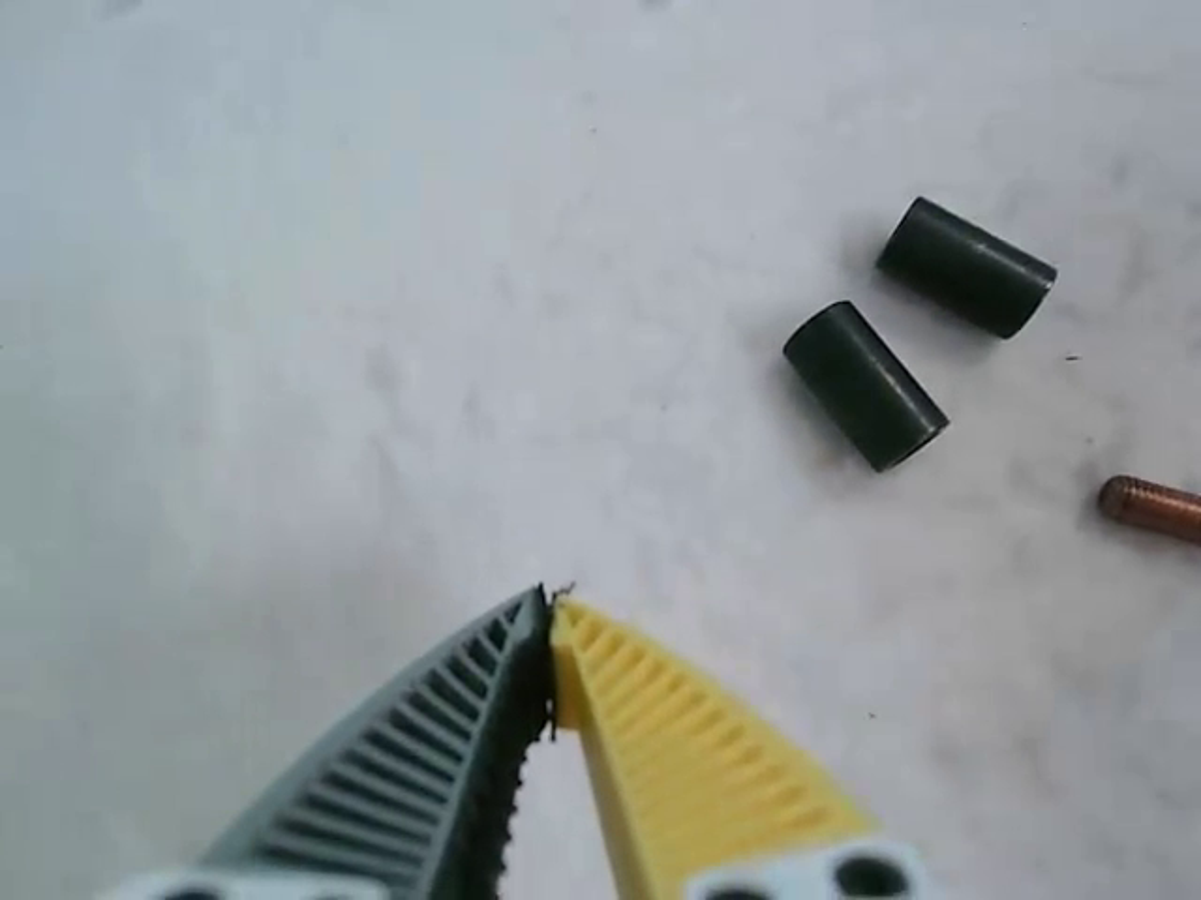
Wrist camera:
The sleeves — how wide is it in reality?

roughly 1.8 cm

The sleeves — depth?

roughly 18.1 cm

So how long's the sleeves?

roughly 3.6 cm

